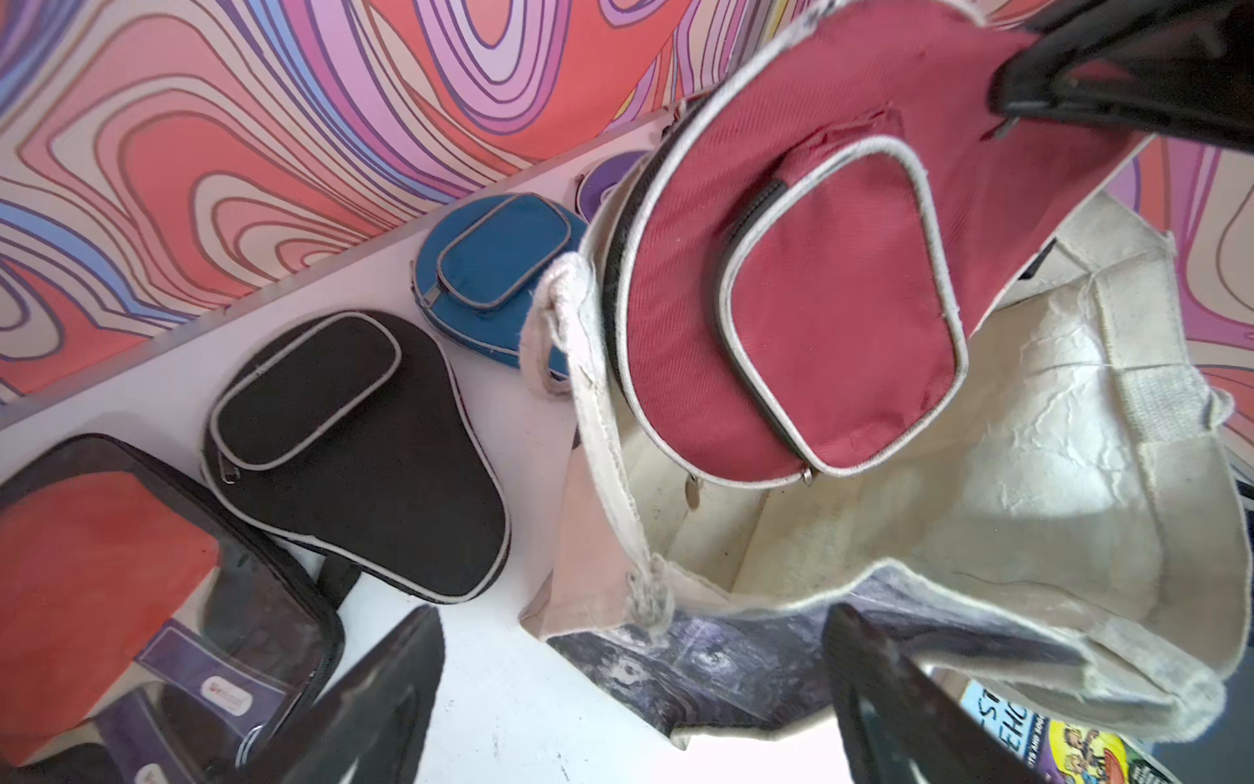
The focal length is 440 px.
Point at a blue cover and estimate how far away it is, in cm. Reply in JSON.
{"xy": [485, 254], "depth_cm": 45.7}
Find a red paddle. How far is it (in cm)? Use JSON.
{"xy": [150, 559], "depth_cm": 31.8}
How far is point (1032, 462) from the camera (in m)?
0.268
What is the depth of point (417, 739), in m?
0.085
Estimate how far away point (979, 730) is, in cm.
5.8
